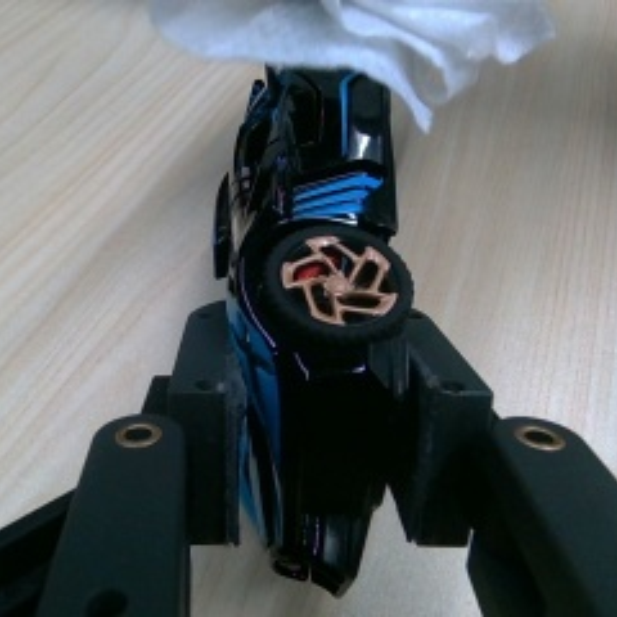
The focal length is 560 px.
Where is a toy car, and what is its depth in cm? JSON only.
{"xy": [320, 286], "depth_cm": 6.8}
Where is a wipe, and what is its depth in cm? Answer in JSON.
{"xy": [420, 44], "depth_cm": 10.8}
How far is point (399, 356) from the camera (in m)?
0.078
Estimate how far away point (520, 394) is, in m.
0.143
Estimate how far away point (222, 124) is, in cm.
21.5
